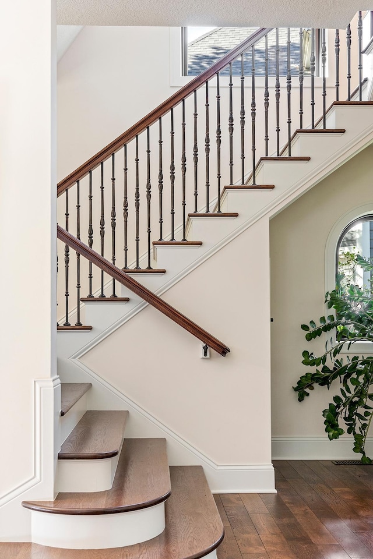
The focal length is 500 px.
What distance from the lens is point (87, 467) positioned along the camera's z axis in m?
2.47

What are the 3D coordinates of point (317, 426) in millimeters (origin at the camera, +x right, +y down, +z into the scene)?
(1090, 1221, 4180)

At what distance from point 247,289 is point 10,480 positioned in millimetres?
1886

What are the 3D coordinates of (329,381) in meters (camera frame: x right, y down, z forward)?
(1.13, 0.81, 3.99)

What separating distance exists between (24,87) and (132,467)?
6.86 ft

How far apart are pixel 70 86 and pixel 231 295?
113 inches

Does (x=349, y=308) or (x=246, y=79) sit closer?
(x=349, y=308)

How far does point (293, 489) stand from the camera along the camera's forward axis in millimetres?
3371

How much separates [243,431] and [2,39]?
8.95 ft

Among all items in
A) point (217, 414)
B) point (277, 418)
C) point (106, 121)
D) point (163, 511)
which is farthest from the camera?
point (106, 121)

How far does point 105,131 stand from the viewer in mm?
4941

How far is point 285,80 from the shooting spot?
5164 mm

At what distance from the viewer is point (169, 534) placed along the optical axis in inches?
92.7

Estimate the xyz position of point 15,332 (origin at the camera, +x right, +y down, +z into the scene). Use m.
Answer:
(-0.83, 0.26, 2.45)

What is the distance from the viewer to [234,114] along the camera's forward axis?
5.05m

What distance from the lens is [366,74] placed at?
3.91m

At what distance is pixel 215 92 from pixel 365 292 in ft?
7.82

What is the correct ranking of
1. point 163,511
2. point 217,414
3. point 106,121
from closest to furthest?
point 163,511
point 217,414
point 106,121

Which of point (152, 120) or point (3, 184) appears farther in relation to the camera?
point (152, 120)

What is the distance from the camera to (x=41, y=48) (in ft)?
8.14

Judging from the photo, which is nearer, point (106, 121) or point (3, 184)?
point (3, 184)

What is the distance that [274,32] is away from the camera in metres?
5.52

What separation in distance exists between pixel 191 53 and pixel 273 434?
152 inches
